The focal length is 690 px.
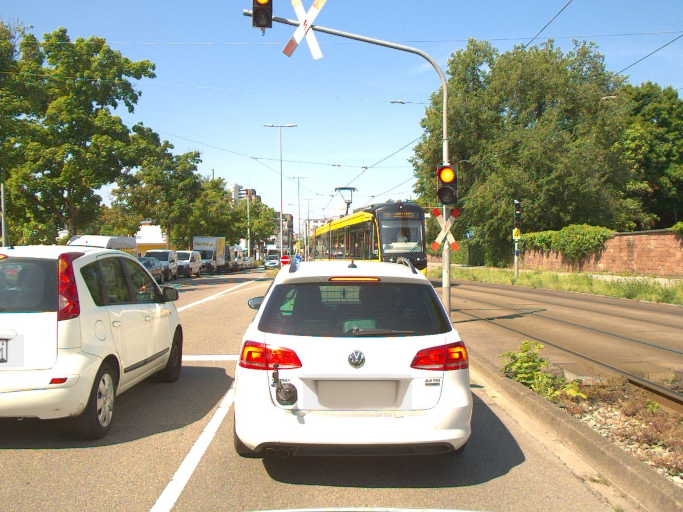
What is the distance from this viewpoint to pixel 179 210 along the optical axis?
179ft

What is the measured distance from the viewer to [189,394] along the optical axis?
752 cm

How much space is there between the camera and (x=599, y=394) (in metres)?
7.39

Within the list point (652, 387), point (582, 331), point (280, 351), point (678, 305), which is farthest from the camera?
point (678, 305)

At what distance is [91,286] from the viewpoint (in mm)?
5628

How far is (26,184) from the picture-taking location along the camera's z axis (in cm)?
2960

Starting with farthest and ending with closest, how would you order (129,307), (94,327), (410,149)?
(410,149) > (129,307) > (94,327)

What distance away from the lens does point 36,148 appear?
3075cm

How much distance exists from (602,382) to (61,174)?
29.7m

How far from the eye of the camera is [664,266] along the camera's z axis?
98.6ft

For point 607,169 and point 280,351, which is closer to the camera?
point 280,351

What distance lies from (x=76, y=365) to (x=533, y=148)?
160 ft

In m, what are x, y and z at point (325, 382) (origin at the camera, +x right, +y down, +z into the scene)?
(-0.10, 0.77, 4.44)

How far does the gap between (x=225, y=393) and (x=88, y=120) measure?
2841 centimetres

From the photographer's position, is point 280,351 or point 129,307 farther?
point 129,307

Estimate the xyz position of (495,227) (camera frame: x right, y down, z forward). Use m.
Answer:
(12.06, -2.12, 54.04)

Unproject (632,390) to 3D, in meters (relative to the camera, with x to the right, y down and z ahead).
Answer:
(3.05, 1.35, 7.23)

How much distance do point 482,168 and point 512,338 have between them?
150ft

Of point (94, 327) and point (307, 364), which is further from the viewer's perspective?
point (94, 327)

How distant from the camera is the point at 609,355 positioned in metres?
9.08

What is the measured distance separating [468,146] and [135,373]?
2262 inches

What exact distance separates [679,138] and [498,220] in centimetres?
3961

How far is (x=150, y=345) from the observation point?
6.95m
